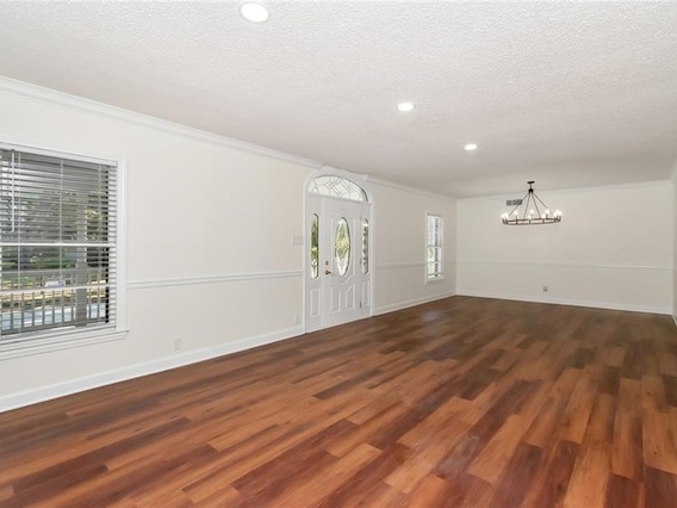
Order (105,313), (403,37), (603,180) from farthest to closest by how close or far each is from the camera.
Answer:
(603,180) > (105,313) > (403,37)

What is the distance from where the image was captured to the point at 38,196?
3.13 meters

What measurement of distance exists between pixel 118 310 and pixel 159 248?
0.71 meters

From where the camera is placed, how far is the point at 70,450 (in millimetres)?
2405

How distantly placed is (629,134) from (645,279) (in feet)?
15.2

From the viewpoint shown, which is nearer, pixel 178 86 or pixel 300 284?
pixel 178 86

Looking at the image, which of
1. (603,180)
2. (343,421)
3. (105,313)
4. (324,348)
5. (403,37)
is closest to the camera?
(403,37)

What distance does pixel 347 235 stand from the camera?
626 centimetres

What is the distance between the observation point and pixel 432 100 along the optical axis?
3.14 meters

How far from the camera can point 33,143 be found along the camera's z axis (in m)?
3.08

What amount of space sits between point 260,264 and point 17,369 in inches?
101

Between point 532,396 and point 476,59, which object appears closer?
point 476,59

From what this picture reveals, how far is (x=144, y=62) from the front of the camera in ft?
8.44

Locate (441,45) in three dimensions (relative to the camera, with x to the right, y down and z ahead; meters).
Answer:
(0.65, -1.31, 2.28)

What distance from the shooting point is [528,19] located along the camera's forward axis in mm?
2010

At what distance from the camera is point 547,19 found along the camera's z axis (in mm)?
2008

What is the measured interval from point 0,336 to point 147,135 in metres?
2.15

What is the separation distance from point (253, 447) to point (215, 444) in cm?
27

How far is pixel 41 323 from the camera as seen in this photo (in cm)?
319

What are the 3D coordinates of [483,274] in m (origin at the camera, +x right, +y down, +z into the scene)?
(3.72, 0.54, 9.27)

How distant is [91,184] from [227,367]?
224cm

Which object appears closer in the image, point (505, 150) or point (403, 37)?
point (403, 37)

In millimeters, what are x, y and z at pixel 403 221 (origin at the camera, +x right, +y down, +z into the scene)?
(1364, -685, 7595)
